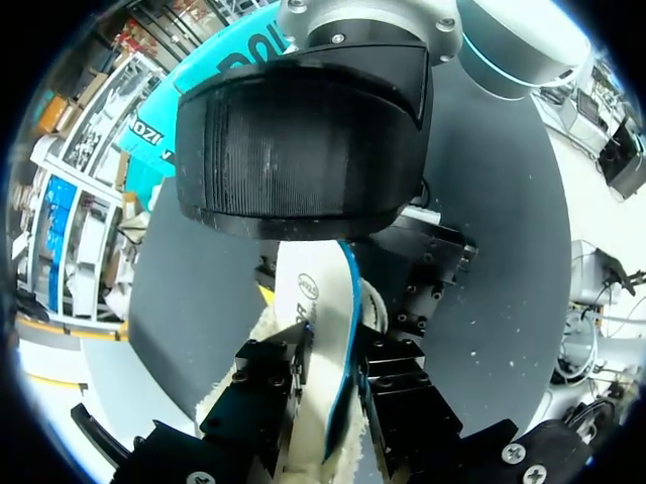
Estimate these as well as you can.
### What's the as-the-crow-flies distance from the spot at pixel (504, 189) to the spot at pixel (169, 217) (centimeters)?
roughly 48.2cm

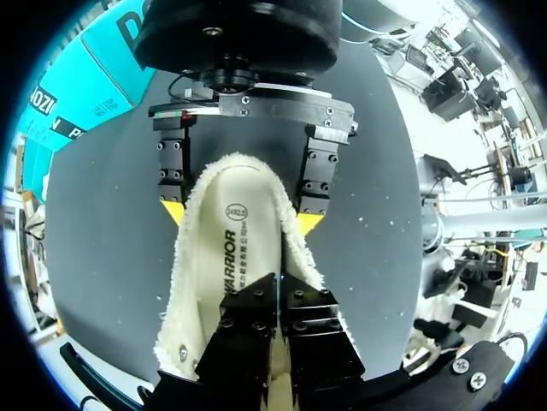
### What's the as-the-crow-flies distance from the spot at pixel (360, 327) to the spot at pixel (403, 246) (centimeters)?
roughly 10.9cm

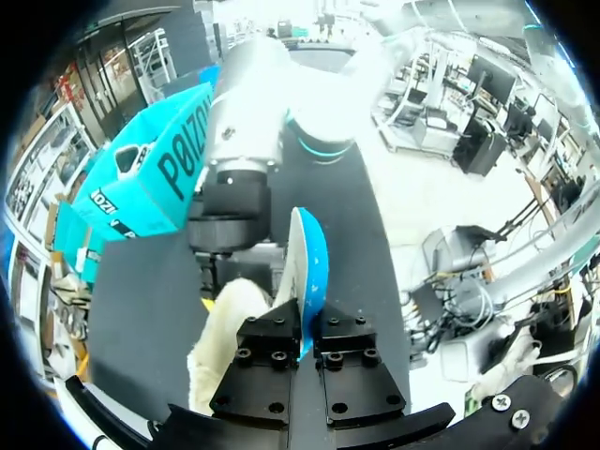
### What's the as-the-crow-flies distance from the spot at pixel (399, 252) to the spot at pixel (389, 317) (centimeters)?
roughly 85.7cm

